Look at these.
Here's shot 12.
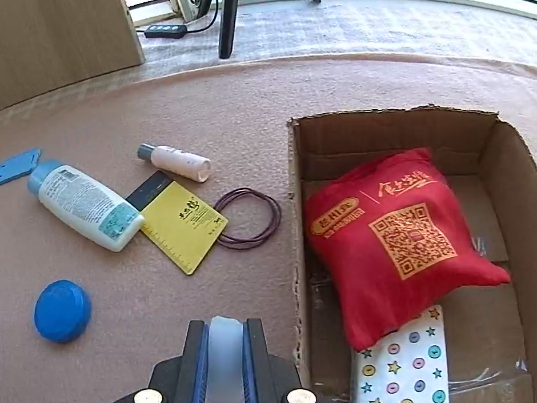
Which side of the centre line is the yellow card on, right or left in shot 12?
left

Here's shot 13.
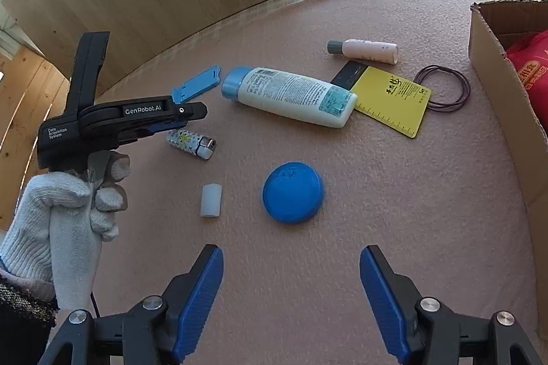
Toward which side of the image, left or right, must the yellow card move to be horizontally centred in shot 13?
left

